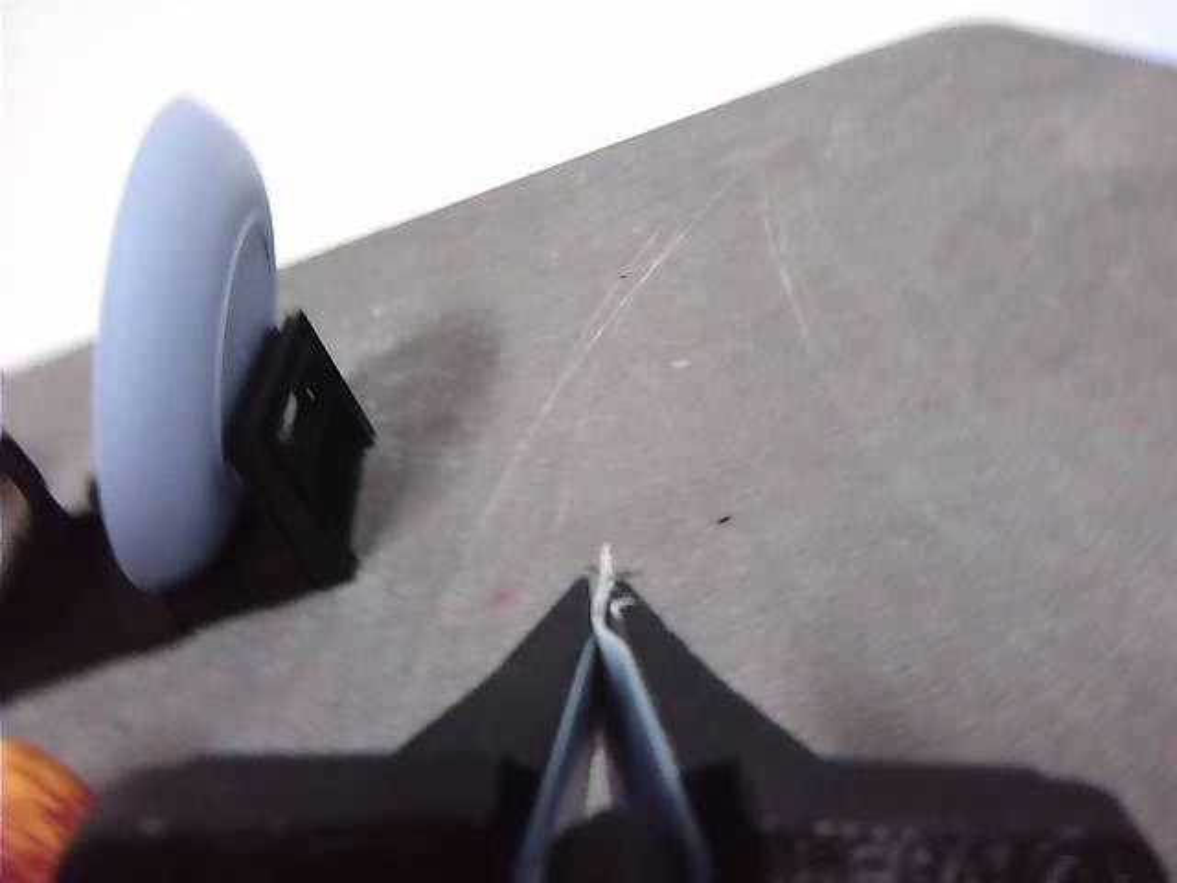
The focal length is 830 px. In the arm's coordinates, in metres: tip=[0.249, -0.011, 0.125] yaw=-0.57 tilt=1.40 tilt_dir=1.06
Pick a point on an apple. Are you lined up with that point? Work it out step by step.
Apple: pixel (34, 802)
Going straight down, the gripper lands: below the image
Offset right in the image ≈ -0.190 m
Offset up in the image ≈ 0.047 m
Image right, in the arm's axes = (cos(yaw), sin(yaw)) = (cos(-0.57), sin(-0.57)) = (0.842, -0.540)
Image up, in the arm's axes = (-sin(yaw), cos(yaw)) = (0.540, 0.842)
Move = offset right × image right + offset up × image up = -0.190 × (0.842, -0.540) + 0.047 × (0.540, 0.842) = (-0.135, 0.142) m
Goal = tip + move = (0.249, -0.011) + (-0.135, 0.142) = (0.114, 0.131) m
Distance to move = √((-0.135)² + 0.142²) = 0.196 m
Lined up (within 0.02 m)? 0.196 ≥ 0.02, so no
